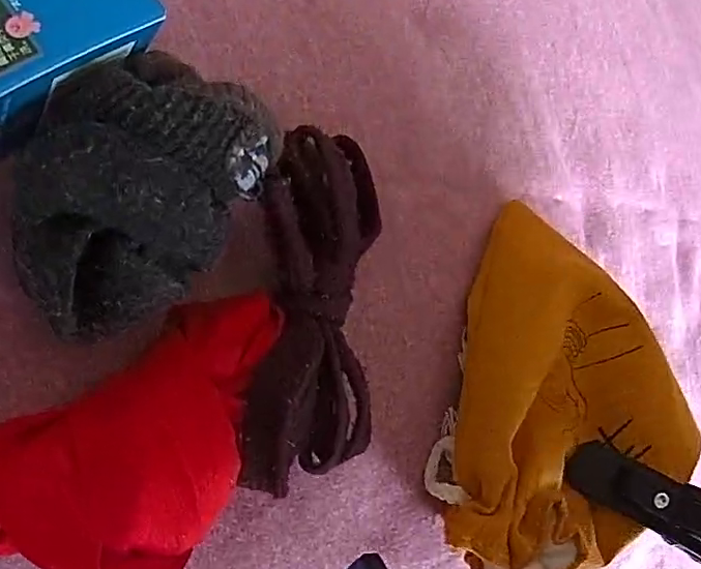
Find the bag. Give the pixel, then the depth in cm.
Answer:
(553, 361), 21.6 cm

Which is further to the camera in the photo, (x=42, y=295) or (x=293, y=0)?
(x=293, y=0)

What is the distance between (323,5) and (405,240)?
9.4cm

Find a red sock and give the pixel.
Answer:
(119,465)

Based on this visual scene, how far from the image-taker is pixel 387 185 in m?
0.23

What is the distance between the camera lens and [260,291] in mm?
191

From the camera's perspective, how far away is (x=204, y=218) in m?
0.14

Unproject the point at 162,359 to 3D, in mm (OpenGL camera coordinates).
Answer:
(-45, -18, -147)

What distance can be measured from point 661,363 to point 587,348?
0.03m

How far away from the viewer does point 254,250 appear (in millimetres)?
192

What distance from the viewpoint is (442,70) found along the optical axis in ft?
0.84

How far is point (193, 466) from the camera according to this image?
0.13 metres

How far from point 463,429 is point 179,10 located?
0.17m

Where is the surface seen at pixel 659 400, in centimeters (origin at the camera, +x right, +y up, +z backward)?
(12.1, -3.7, -22.3)

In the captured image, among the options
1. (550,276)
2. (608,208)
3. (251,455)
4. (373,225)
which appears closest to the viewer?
(251,455)

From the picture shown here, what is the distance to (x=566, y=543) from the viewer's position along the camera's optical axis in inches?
7.65

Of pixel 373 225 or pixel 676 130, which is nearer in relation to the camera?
pixel 373 225

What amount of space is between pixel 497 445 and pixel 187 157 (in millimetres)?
129

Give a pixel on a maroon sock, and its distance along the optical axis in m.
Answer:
[315,297], 0.175 m

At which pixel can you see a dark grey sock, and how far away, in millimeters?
(127,204), 127 millimeters

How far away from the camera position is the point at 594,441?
22.0 cm
